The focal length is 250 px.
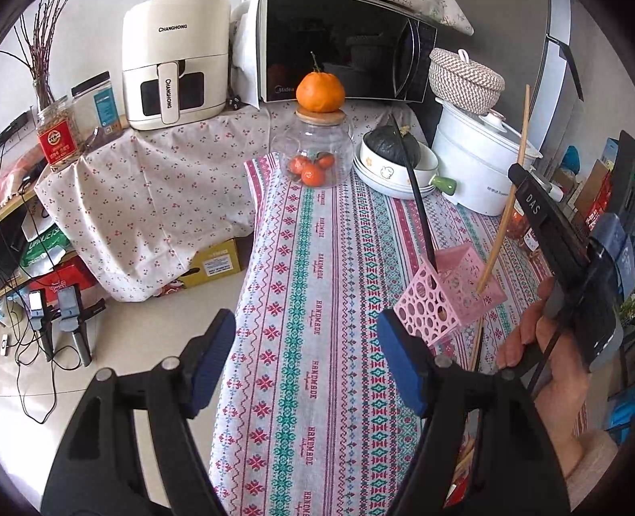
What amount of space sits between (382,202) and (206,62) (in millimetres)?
431

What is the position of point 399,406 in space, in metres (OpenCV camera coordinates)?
(0.087, 0.155, 0.214)

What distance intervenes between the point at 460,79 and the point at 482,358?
46.8cm

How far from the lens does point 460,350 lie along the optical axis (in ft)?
0.84

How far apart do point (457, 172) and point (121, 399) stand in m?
0.52

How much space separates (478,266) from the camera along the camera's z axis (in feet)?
0.73

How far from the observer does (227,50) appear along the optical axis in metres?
0.35

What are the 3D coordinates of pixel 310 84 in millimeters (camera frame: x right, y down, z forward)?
(-8, -264, 310)

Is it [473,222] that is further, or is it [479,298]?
[473,222]

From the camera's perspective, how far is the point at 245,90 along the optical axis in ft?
1.38

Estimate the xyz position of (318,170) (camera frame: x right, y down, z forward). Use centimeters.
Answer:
(0.2, -14.8, 40.3)

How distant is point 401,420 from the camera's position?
203 millimetres

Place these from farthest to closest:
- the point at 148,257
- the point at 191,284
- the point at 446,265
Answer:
the point at 191,284 → the point at 148,257 → the point at 446,265

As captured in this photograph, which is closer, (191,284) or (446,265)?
(446,265)

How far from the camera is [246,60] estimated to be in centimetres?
35.2

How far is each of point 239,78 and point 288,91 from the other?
0.425ft

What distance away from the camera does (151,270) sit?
462mm

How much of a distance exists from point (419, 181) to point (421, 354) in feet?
1.20

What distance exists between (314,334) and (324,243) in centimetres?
13.2

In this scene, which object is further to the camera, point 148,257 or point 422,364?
point 148,257

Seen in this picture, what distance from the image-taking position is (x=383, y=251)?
346mm

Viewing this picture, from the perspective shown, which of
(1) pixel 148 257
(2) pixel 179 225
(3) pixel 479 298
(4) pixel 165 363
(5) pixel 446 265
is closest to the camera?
(4) pixel 165 363

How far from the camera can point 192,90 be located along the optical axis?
13.57 inches
